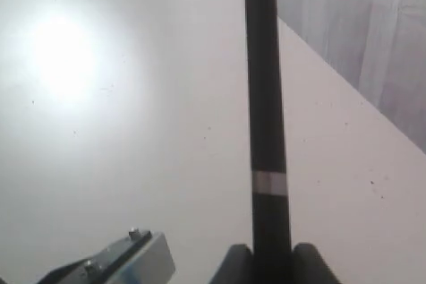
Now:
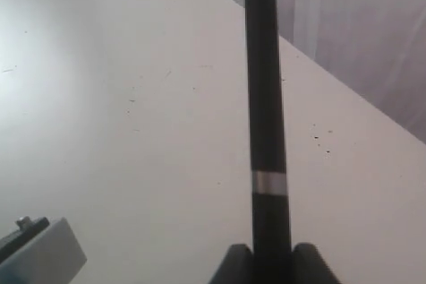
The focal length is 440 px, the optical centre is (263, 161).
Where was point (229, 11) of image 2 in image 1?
[301, 52]
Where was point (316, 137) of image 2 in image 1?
[372, 182]
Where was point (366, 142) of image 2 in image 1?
[422, 194]
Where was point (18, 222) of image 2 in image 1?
[130, 232]
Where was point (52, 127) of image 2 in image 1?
[139, 145]
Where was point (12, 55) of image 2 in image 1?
[111, 76]
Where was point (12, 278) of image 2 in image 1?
[130, 278]
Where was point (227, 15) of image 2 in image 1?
[301, 57]
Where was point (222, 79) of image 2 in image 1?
[291, 117]
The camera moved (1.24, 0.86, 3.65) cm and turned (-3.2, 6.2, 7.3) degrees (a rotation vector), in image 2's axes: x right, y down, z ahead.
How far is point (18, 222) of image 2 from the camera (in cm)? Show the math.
Same point in image 1: (130, 232)
Lens distortion: small
Without the rotation = (130, 232) rotated by (3.2, -6.2, -7.3) degrees = (87, 229)
Shift in x = 87 - 18 = 69 px
Pixels from centre = 87 - 263 = -176 px
Depth = (focal length * move right - pixels from centre * move ahead) / shift = (440 * 1.24 - (-176) * 3.65) / 69 = (545.6 - (-642.4)) / 69 = 1188 / 69 = 17.2 cm
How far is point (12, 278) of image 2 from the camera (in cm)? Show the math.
Same point in image 1: (130, 278)
Lens distortion: small
Without the rotation = (130, 278) rotated by (3.2, -6.2, -7.3) degrees = (94, 275)
Shift in x = 94 - 12 = 82 px
Pixels from centre = 94 - 263 = -169 px
Depth = (focal length * move right - pixels from centre * move ahead) / shift = (440 * 1.24 - (-169) * 3.65) / 82 = (545.6 - (-616.85)) / 82 = 1162.45 / 82 = 14.2 cm
